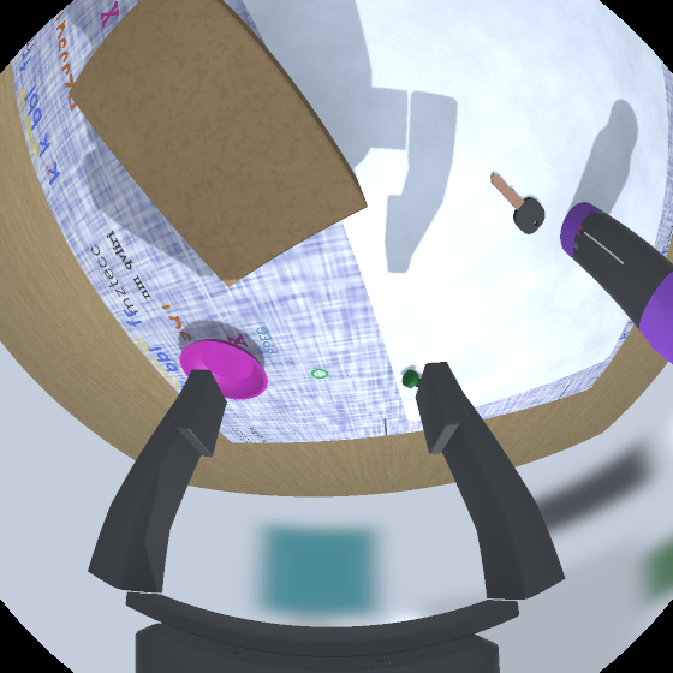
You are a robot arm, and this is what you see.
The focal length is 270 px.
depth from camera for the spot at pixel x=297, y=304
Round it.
Close to 0.18 m.

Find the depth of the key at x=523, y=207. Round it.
Roughly 0.12 m.

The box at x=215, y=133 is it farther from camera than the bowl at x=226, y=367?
No.

